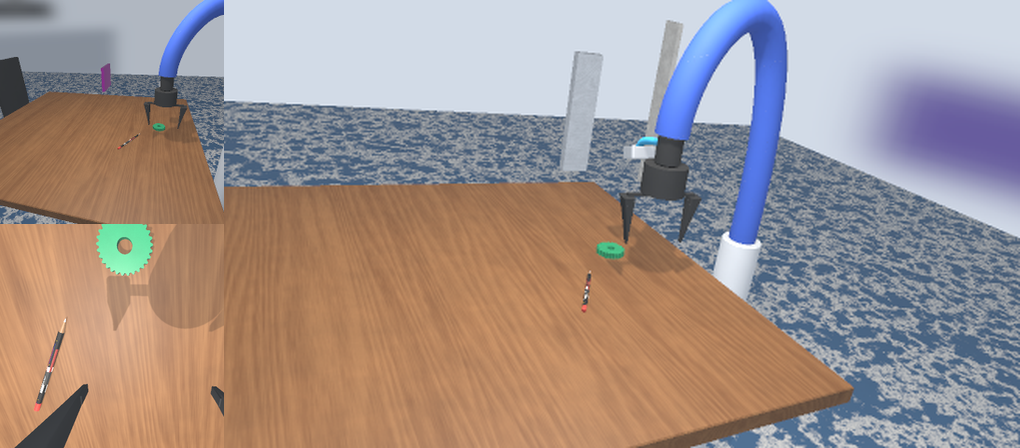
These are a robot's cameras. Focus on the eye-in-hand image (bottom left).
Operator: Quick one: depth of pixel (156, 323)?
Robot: 21 cm, roughly.
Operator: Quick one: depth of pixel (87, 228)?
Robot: 19 cm, roughly.
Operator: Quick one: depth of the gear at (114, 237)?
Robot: 17 cm, roughly.
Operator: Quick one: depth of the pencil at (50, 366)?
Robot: 24 cm, roughly.
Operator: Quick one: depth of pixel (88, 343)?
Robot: 23 cm, roughly.
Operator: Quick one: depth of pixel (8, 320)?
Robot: 23 cm, roughly.
